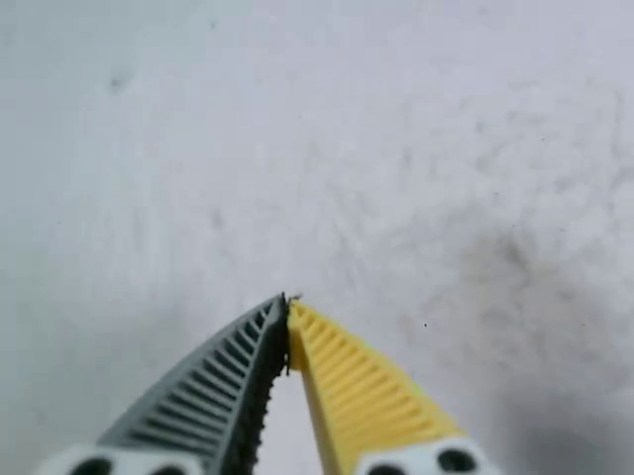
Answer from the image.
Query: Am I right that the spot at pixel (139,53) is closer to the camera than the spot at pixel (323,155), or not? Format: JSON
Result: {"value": false}
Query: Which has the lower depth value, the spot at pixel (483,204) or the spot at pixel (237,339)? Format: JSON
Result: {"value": "spot at pixel (237,339)"}
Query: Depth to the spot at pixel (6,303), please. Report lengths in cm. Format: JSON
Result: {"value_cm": 22.5}
